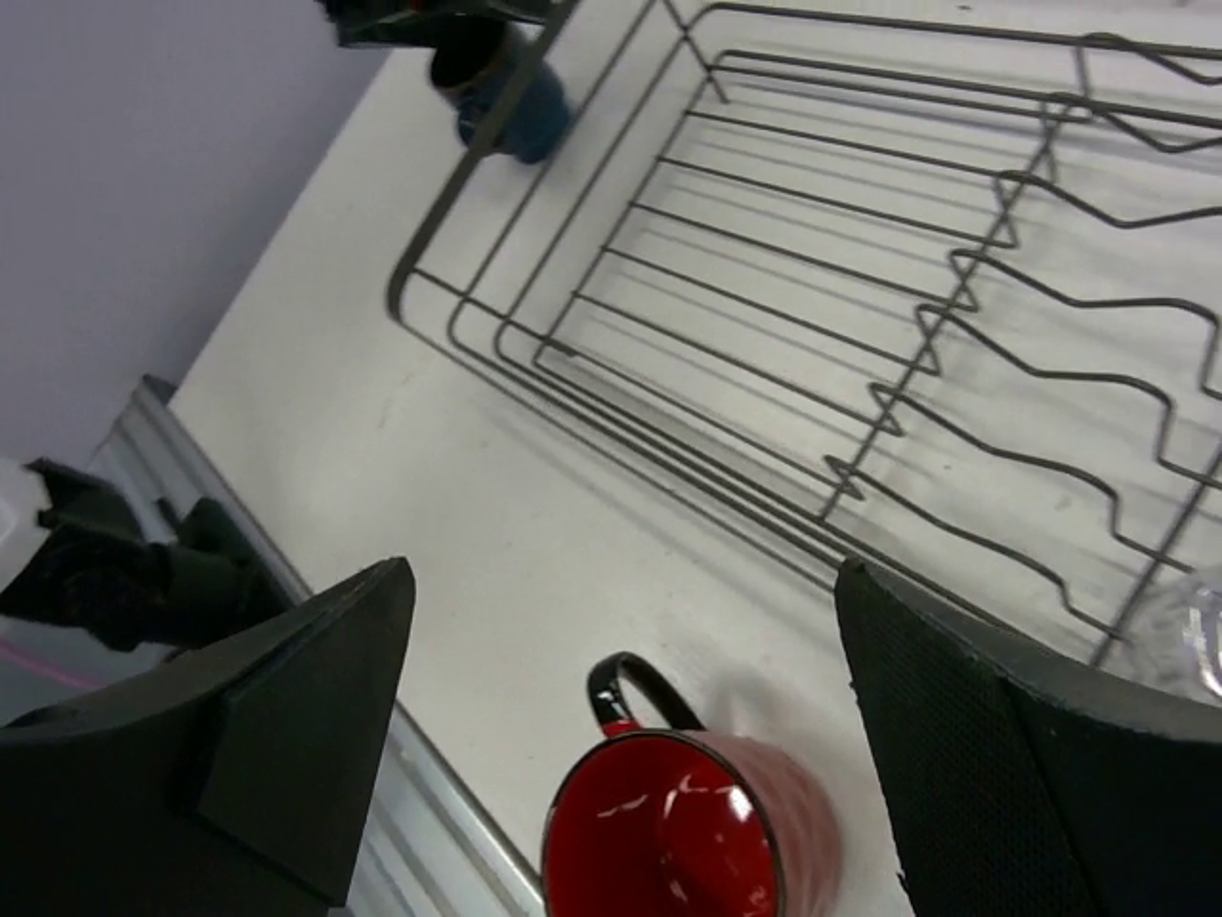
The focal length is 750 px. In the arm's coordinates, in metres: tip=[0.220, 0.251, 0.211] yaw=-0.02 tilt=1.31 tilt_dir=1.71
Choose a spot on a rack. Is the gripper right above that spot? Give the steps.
Rack: at (867, 291)
Where the gripper would land: (864, 670)
Error right in the image ≈ 0.024 m
Error up in the image ≈ 0.173 m
Image right, in the arm's axes = (cos(yaw), sin(yaw)) = (cos(-0.02), sin(-0.02)) = (1.000, -0.020)
Image up, in the arm's axes = (-sin(yaw), cos(yaw)) = (0.020, 1.000)
Move = error right × image right + error up × image up = 0.024 × (1.000, -0.020) + 0.173 × (0.020, 1.000) = (0.027, 0.173) m
Target = tip + move = (0.220, 0.251) + (0.027, 0.173) = (0.247, 0.424) m
Length of the move = √(0.027² + 0.173²) = 0.175 m
Lined up (within 0.02 m)? 0.175 ≥ 0.02, so no
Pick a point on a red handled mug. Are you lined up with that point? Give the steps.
Red handled mug: at (684, 820)
Where the gripper would land: (864, 670)
Error right in the image ≈ -0.074 m
Error up in the image ≈ -0.056 m
Image right, in the arm's axes = (cos(yaw), sin(yaw)) = (cos(-0.02), sin(-0.02)) = (1.000, -0.020)
Image up, in the arm's axes = (-sin(yaw), cos(yaw)) = (0.020, 1.000)
Move = error right × image right + error up × image up = -0.074 × (1.000, -0.020) + (-0.056) × (0.020, 1.000) = (-0.075, -0.055) m
Target = tip + move = (0.220, 0.251) + (-0.075, -0.055) = (0.145, 0.196) m
Length of the move = √((-0.075)² + (-0.055)²) = 0.093 m
Lined up (within 0.02 m)? 0.093 ≥ 0.02, so no
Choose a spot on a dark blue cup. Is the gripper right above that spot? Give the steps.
Dark blue cup: at (478, 58)
Where the gripper would land: (864, 670)
Error right in the image ≈ -0.171 m
Error up in the image ≈ 0.368 m
Image right, in the arm's axes = (cos(yaw), sin(yaw)) = (cos(-0.02), sin(-0.02)) = (1.000, -0.020)
Image up, in the arm's axes = (-sin(yaw), cos(yaw)) = (0.020, 1.000)
Move = error right × image right + error up × image up = -0.171 × (1.000, -0.020) + 0.368 × (0.020, 1.000) = (-0.164, 0.371) m
Target = tip + move = (0.220, 0.251) + (-0.164, 0.371) = (0.056, 0.622) m
Length of the move = √((-0.164)² + 0.371²) = 0.406 m
Lined up (within 0.02 m)? 0.406 ≥ 0.02, so no
